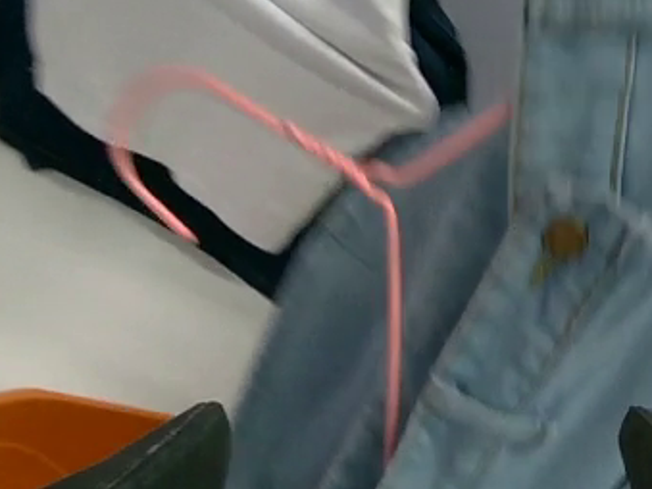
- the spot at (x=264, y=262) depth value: 801 millimetres
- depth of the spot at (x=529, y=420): 293 millimetres
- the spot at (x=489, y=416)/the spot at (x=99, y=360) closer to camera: The spot at (x=489, y=416)
